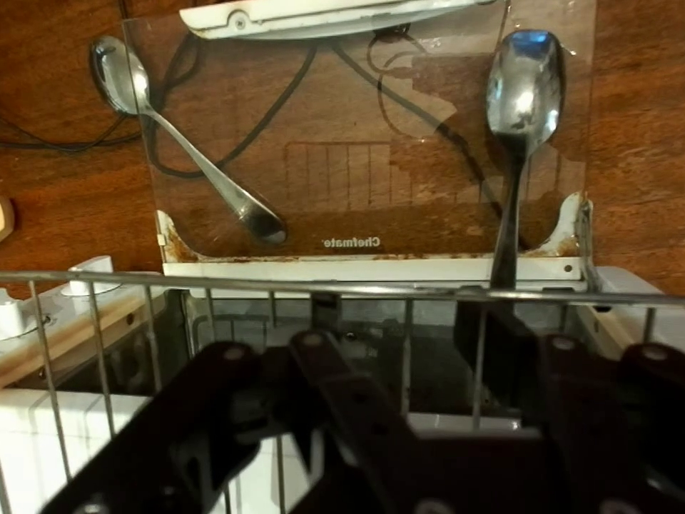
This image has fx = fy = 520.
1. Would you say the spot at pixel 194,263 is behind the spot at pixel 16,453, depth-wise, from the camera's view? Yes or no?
Yes
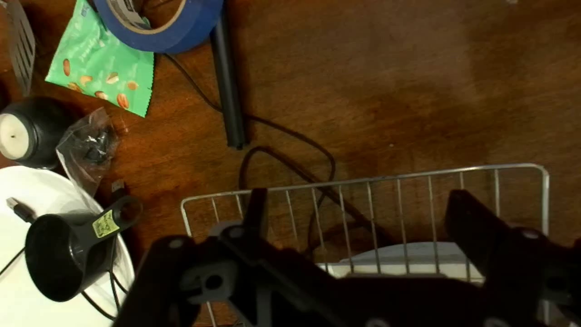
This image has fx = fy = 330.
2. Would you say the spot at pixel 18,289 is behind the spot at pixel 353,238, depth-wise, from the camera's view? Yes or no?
Yes
